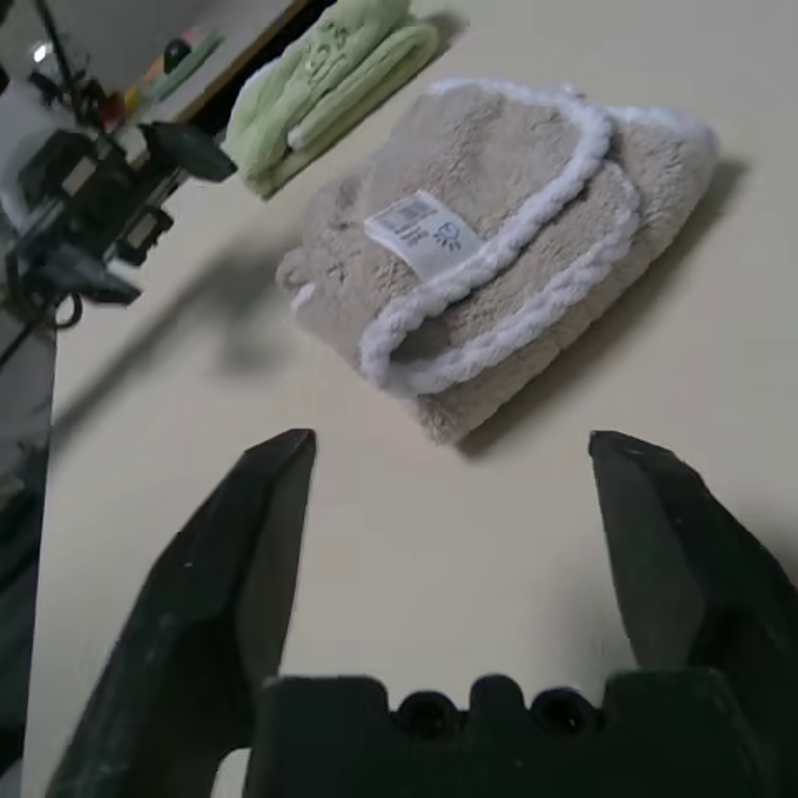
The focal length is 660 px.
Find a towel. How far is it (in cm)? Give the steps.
Position in the image: (454, 261)
Edge pixels: (348, 360), (613, 108)
Span in the image = sqrt((613 - 348)^2 + (360 - 108)^2) = 366 px
Physical span ≈ 12.2 cm
Distance = focal length * physical span / span in the image = 660 * 12.2 / 366 = 22.0 cm
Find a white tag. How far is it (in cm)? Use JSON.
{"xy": [418, 228], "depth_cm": 20.8}
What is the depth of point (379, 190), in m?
0.242
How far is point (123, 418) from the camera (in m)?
0.395
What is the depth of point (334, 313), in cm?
22.4
